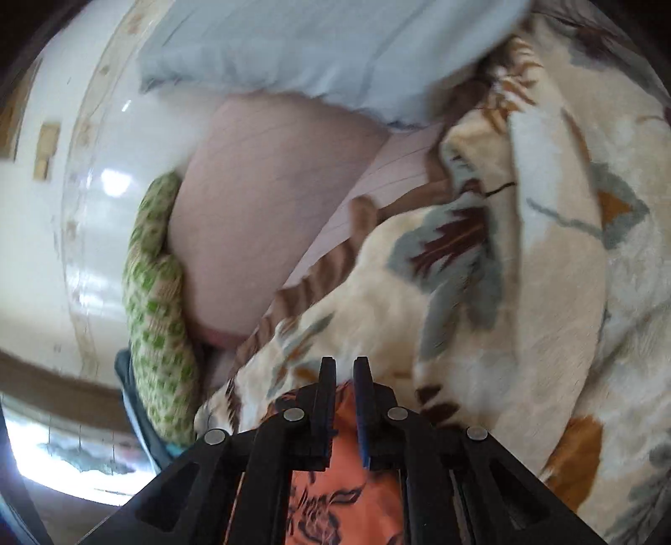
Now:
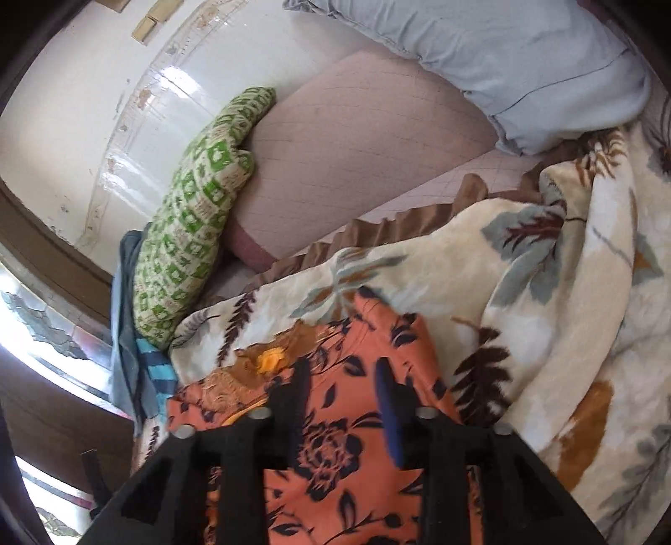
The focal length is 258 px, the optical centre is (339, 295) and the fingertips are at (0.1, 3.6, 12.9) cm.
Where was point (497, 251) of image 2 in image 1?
[412, 286]
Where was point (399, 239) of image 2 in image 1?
[322, 294]
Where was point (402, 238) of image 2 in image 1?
[325, 292]
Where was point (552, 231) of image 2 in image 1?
[466, 239]
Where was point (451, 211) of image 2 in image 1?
[354, 249]
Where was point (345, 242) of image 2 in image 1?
[279, 314]
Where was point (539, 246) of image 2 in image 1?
[455, 269]
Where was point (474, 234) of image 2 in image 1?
[383, 271]
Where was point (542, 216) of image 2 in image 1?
[449, 222]
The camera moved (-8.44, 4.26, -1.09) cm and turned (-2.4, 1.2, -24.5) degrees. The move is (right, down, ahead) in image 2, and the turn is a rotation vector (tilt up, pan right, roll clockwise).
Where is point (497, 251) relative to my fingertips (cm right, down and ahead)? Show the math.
Match in image 1: (412, 286)
Lens distortion: too large to triangulate
Depth ~ 18.2 cm
Right of the camera ~ 13.0 cm
Down from the camera ~ -3.6 cm
From the fingertips = (right, down, depth) - fingertips = (13.0, -3.6, 18.2) - (0.1, 3.6, 12.9) = (12.9, -7.2, 5.3) cm
Between the fingers? no
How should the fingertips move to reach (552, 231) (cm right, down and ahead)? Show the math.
Match in image 1: (466, 239)
Lens distortion: too large to triangulate
Depth ~ 14.3 cm
Right of the camera ~ 16.3 cm
Down from the camera ~ -4.9 cm
From the fingertips = (right, down, depth) - fingertips = (16.3, -4.9, 14.3) - (0.1, 3.6, 12.9) = (16.2, -8.5, 1.4) cm
Between the fingers? no
